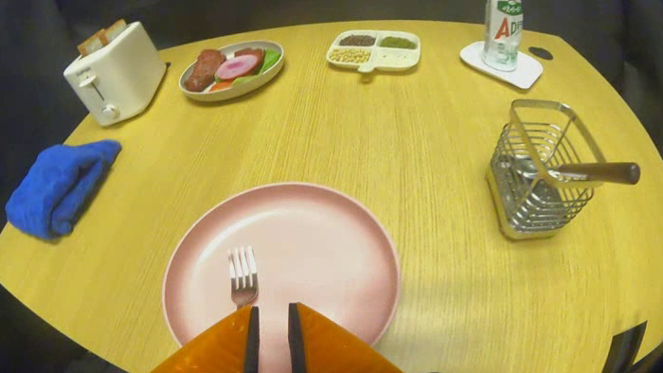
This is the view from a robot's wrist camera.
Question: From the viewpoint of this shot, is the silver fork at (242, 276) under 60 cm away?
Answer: Yes.

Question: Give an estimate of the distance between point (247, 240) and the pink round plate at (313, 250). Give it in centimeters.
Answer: roughly 6 cm

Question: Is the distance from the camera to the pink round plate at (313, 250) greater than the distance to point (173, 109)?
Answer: No.

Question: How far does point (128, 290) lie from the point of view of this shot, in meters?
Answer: 0.26 m from the camera.

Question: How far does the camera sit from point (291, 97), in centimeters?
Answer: About 45 cm from the camera.

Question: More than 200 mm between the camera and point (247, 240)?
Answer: Yes.

